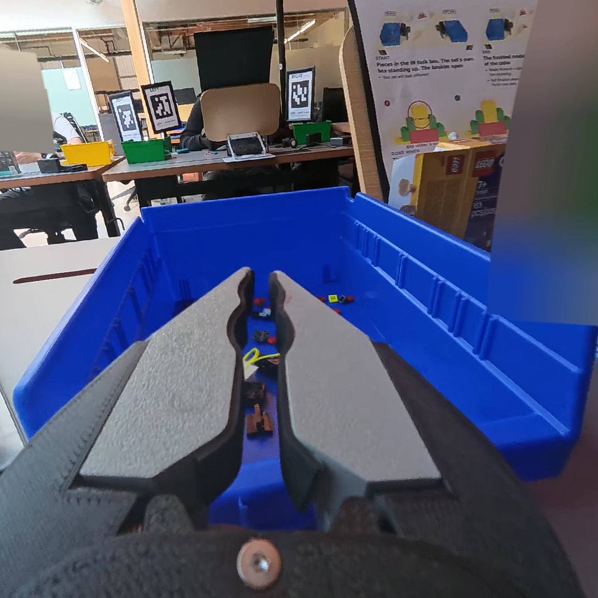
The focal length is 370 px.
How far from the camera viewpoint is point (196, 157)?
1.864m

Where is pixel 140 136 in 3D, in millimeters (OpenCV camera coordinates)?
(-1074, -1077, 2380)

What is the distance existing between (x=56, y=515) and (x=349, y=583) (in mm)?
46

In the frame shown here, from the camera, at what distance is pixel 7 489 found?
0.057 m

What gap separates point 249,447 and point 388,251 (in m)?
0.180

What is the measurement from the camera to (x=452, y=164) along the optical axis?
0.323 metres

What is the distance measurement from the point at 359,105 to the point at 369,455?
411 mm

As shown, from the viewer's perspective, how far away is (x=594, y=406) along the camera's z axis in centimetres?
24.7

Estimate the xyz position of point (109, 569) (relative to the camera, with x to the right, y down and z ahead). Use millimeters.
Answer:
(-25, 36, 46)

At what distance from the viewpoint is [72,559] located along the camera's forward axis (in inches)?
1.83

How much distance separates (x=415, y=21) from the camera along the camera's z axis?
425 millimetres

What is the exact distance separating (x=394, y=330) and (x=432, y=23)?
364 mm

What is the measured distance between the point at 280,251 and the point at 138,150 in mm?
1750

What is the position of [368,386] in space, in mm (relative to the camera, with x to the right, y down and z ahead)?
(15, 20, 84)

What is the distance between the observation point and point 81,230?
6.999 ft

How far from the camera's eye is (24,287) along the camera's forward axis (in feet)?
1.453

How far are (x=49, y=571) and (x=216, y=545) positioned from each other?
0.022m

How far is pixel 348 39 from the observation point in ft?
1.331
